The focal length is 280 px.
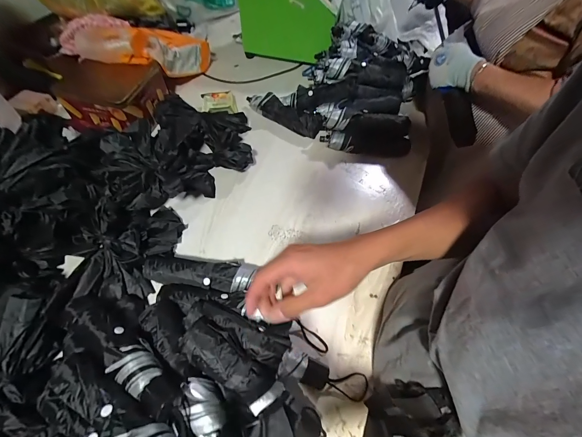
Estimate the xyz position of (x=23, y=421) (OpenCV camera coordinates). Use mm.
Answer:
(-343, 260, 363)

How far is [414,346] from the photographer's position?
0.34m

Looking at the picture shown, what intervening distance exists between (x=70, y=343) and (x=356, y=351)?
18.36 inches

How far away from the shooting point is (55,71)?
0.75 m

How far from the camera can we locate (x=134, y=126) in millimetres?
581

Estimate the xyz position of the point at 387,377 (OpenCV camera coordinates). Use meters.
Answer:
(0.136, 0.224, 0.399)

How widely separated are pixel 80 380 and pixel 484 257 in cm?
50.1

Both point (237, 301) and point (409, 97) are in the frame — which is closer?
point (237, 301)

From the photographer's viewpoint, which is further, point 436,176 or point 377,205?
point 436,176

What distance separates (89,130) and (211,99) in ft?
0.99

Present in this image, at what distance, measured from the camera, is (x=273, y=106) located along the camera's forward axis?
0.75m

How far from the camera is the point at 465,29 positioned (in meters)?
0.67

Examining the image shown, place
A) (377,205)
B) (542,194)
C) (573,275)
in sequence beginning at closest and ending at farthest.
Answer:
(573,275) → (542,194) → (377,205)

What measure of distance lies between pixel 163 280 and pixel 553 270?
1.734ft

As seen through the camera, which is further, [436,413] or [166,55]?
[166,55]

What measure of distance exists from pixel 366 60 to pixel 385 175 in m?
0.32

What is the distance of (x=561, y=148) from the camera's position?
0.745ft

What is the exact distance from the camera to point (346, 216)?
0.64 m

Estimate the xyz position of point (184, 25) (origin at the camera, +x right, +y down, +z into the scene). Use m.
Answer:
(-0.375, -0.678, 0.998)

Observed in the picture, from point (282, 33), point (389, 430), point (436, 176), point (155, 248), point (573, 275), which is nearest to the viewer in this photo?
point (573, 275)

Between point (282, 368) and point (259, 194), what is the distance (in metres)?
0.37

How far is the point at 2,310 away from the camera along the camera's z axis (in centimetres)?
41.8

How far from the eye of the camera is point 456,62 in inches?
23.40
